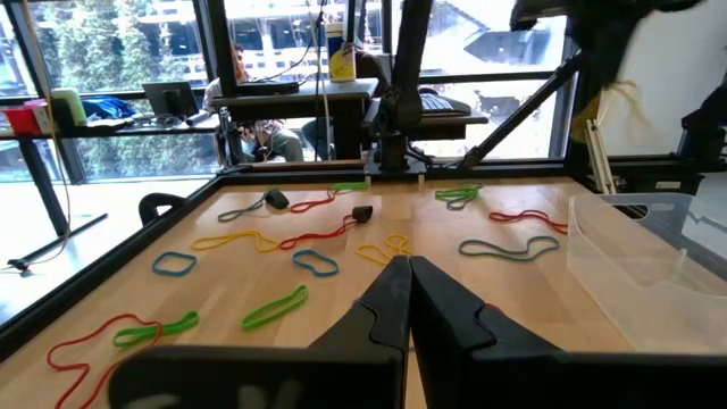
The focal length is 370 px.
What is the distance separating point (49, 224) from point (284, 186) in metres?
3.31

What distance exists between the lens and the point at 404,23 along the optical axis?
0.61 meters

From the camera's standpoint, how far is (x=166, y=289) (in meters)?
0.42

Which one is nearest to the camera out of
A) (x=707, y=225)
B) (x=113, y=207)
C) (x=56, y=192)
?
(x=707, y=225)

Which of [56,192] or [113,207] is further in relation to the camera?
[113,207]

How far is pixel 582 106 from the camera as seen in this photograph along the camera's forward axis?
679 millimetres

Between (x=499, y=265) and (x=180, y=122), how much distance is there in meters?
2.15

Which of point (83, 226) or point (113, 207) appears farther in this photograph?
point (113, 207)

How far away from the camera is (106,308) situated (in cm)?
39.2

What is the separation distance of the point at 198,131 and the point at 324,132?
115.2 cm

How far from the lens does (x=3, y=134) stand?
222.5 cm

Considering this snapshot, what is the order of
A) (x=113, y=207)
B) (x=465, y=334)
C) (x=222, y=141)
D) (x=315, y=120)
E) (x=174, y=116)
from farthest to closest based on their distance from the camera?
(x=113, y=207) → (x=174, y=116) → (x=222, y=141) → (x=315, y=120) → (x=465, y=334)

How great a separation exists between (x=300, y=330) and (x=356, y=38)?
1.23m

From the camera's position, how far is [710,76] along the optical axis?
8.098 ft

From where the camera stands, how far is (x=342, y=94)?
3.370ft

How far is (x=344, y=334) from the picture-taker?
0.06m

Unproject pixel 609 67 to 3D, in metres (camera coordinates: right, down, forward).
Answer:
(0.244, -0.142, 0.366)

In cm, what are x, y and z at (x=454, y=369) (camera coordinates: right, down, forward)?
(1.6, 2.9, 6.7)

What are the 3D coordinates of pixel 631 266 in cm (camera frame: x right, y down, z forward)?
(30.6, 6.7, 42.2)

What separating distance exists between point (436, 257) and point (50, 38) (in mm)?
3975

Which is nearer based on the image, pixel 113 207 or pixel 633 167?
pixel 633 167

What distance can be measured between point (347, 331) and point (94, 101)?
3042 millimetres

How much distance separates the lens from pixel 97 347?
338 millimetres
